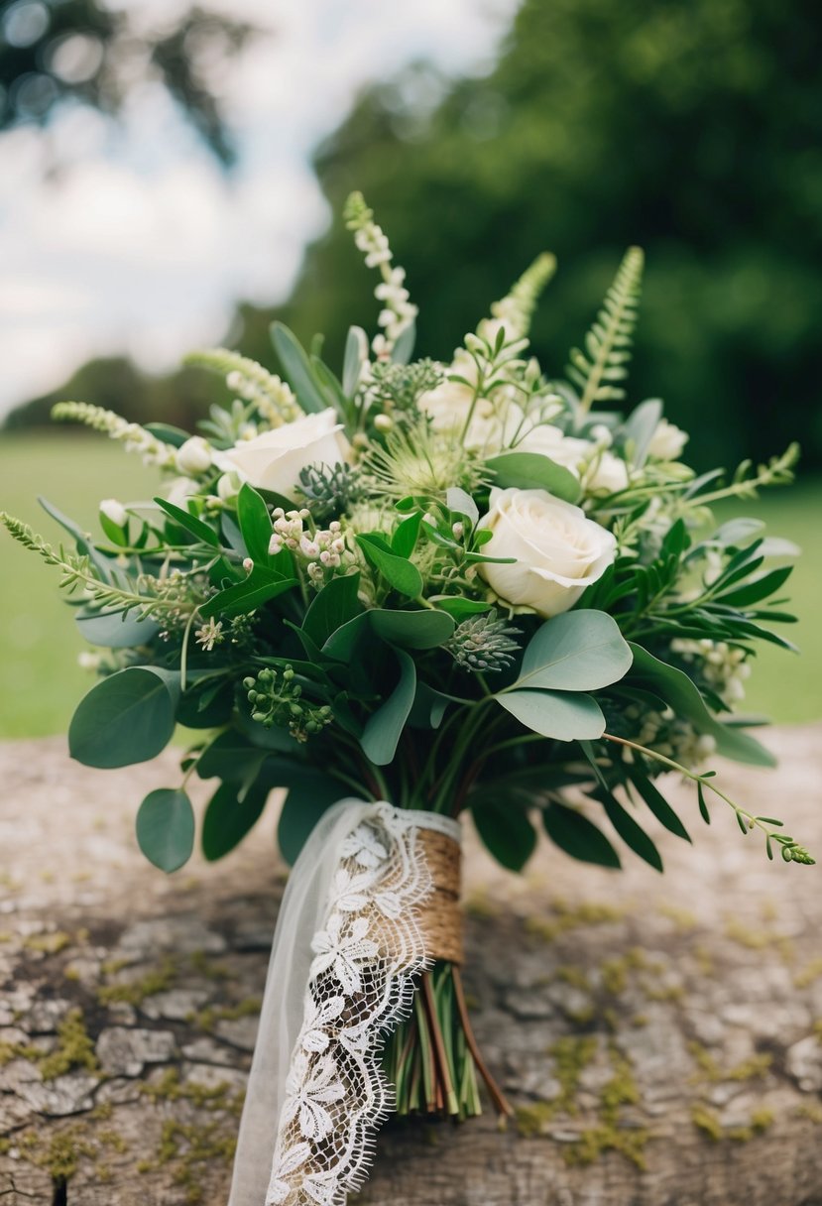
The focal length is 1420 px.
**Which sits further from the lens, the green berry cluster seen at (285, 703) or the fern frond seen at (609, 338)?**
fern frond

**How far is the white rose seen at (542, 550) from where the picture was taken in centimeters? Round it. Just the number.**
63

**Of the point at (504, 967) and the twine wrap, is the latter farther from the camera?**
no

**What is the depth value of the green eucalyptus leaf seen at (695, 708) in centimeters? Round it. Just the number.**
67

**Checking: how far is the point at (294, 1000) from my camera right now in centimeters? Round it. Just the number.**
67

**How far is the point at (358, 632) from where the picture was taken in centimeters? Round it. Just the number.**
64

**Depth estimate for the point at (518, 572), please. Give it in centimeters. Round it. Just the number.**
64

